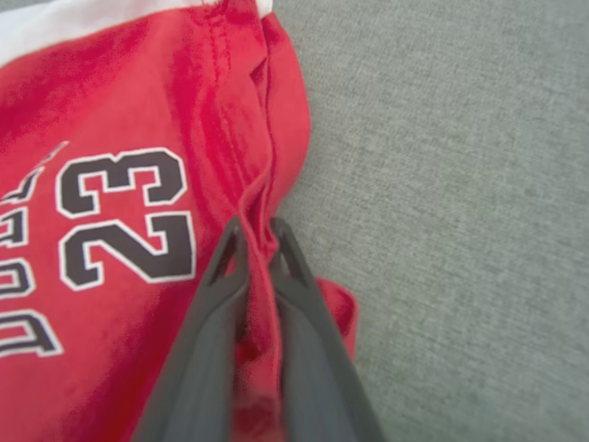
The distance from the camera to the spot at (x=540, y=345) is four inches.
By my estimate, the spot at (x=34, y=100) is four inches from the camera.
Between the spot at (x=338, y=14) and the spot at (x=552, y=172), the more distant from the lens is the spot at (x=338, y=14).
The spot at (x=364, y=198) sits five inches from the camera.
The spot at (x=419, y=123) sits five inches from the camera.
The vector from the spot at (x=364, y=198) to the spot at (x=338, y=14) has a length of three inches.
The camera is separated from the spot at (x=562, y=336) by four inches.
